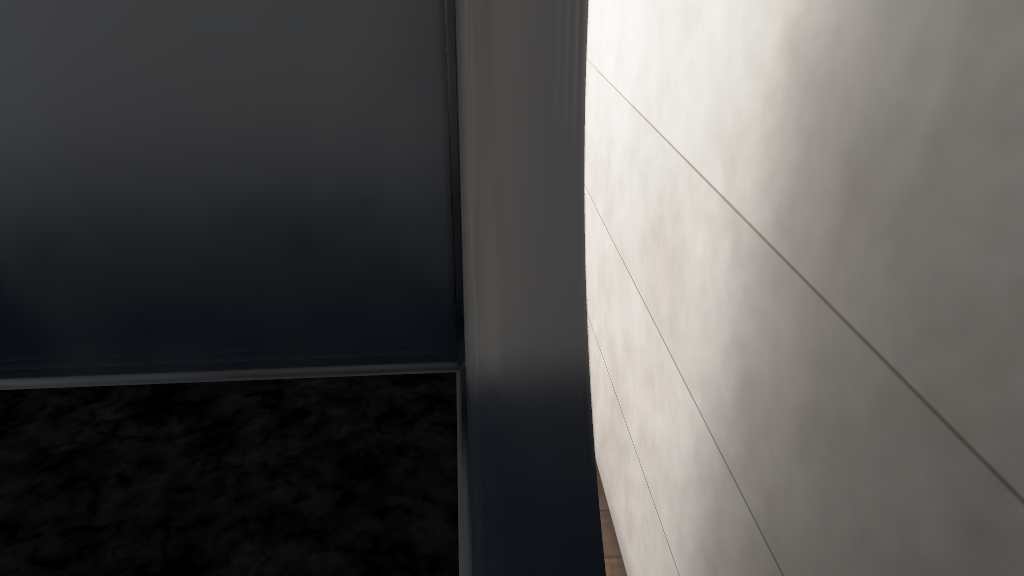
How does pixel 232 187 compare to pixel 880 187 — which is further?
pixel 232 187

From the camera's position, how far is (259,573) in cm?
69.4

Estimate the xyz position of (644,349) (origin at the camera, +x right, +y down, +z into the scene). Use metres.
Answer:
(0.241, 0.112, 1.209)

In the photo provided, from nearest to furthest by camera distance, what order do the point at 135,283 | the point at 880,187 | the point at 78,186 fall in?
1. the point at 880,187
2. the point at 78,186
3. the point at 135,283

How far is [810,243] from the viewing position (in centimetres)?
62.6

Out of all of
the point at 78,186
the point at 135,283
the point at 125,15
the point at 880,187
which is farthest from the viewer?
the point at 135,283

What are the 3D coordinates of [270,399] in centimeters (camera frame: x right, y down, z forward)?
(-34.4, 15.9, 94.6)

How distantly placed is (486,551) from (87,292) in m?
0.963

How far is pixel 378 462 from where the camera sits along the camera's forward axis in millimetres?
839

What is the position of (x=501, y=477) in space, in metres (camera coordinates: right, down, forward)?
(-0.001, 0.020, 0.072)

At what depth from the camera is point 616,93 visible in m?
1.362

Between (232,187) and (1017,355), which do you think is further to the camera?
(232,187)

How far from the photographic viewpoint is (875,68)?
521 millimetres

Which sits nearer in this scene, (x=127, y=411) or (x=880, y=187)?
(x=880, y=187)

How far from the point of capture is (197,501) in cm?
77.9

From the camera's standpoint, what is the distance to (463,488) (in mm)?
800

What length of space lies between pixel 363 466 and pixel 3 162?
22.88 inches

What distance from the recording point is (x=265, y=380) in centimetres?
98.5

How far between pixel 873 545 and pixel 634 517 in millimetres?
816

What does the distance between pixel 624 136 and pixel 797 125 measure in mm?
682

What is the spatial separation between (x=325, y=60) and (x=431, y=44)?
0.128 meters

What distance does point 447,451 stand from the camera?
0.857 metres

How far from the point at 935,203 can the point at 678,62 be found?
589 millimetres
